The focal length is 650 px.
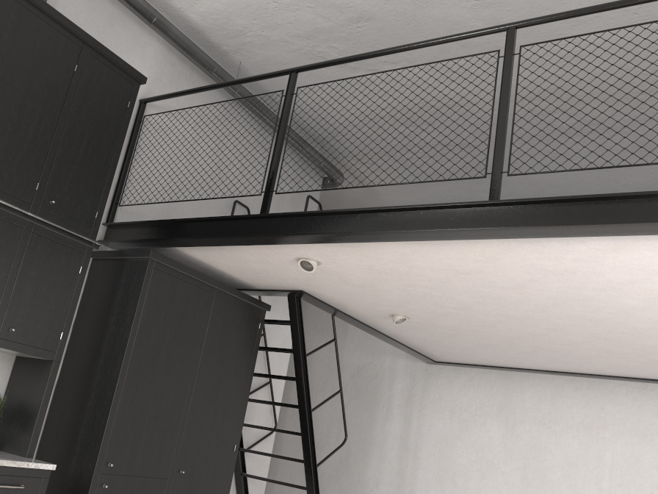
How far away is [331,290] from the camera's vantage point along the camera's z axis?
5016mm

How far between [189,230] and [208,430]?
1562 millimetres

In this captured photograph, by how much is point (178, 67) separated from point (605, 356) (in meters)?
4.39

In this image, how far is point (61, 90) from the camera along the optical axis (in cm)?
407

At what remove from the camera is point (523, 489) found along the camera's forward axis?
6.58 m

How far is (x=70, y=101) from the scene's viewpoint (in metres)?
4.13

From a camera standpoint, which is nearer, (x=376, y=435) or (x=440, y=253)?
(x=440, y=253)

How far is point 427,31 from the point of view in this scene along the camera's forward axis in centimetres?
500

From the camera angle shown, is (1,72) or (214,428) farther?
(214,428)

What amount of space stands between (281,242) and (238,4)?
2.18 meters

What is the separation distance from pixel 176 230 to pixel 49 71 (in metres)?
1.26

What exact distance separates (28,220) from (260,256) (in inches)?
57.5

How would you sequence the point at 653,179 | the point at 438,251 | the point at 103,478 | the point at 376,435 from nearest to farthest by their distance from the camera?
1. the point at 438,251
2. the point at 103,478
3. the point at 653,179
4. the point at 376,435

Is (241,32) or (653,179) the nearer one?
(241,32)

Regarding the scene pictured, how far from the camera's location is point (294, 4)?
496cm

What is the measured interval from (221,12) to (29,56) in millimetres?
1759

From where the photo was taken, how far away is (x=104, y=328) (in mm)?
4388

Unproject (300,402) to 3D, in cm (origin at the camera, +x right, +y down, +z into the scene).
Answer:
(-24, 130, 545)

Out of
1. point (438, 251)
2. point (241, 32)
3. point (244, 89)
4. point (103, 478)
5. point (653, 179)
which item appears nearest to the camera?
point (438, 251)

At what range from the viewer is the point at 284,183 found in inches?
266

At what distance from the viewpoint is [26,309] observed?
12.6 feet

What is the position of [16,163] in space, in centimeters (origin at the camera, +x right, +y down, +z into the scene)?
(-184, -49, 381)

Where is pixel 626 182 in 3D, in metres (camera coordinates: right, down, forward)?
(3.08, -0.66, 6.78)
